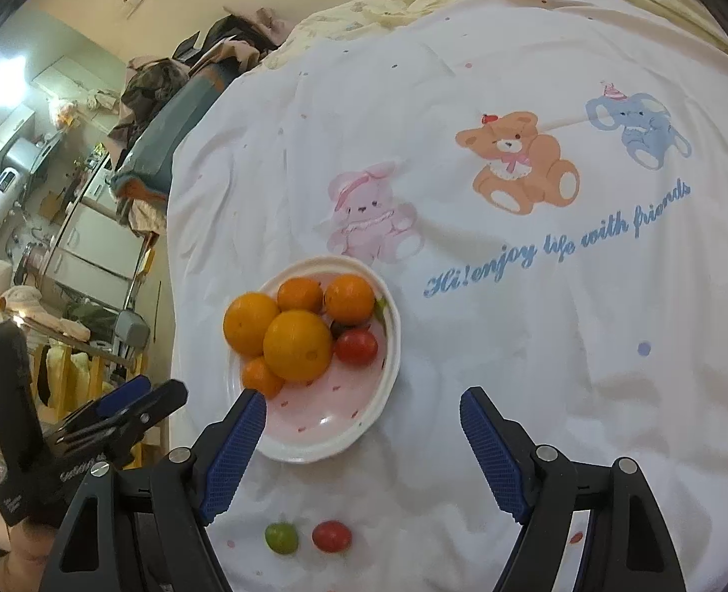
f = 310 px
How much distance separates the camera from pixel x=486, y=501 in m?
0.162 m
which is deeper pixel x=581, y=473 or pixel x=187, y=288
pixel x=187, y=288
Seen from the camera, which is farther off, pixel x=139, y=225 or pixel x=160, y=88?
pixel x=139, y=225
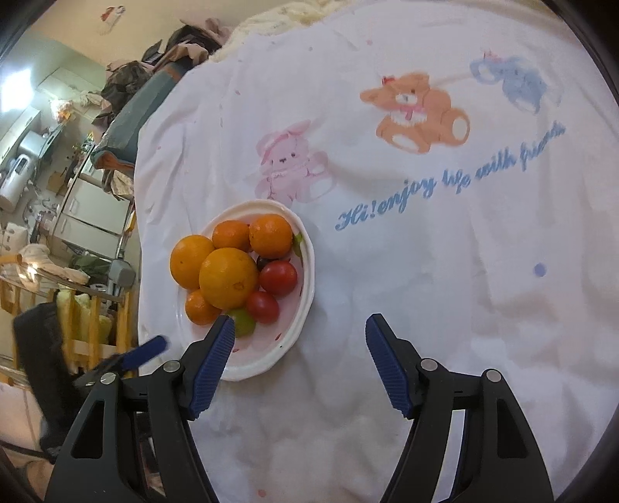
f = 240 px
How much distance separates the camera from pixel x=385, y=231 in m?
0.187 m
which is deeper pixel x=277, y=215 or pixel x=115, y=274
pixel x=115, y=274
Seen from the camera, which is farther off, pixel x=476, y=357 or pixel x=253, y=292?
pixel x=253, y=292
